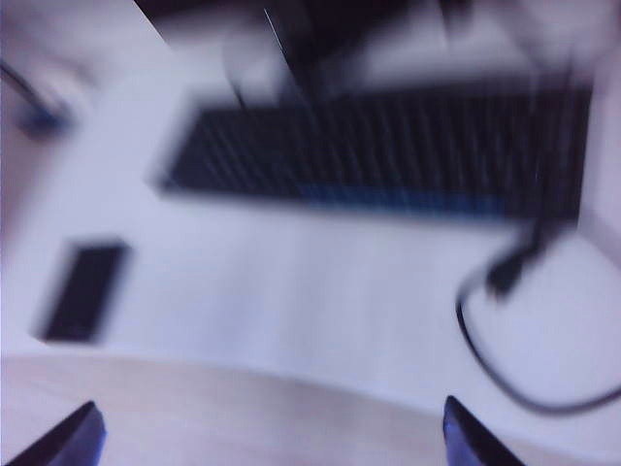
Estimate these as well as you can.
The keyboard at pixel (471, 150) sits 390 millimetres from the camera.
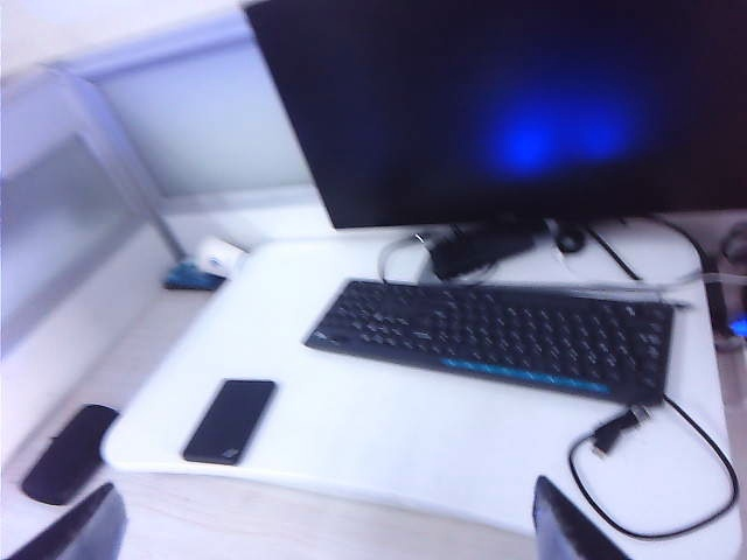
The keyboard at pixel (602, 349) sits 570 millimetres from the camera.
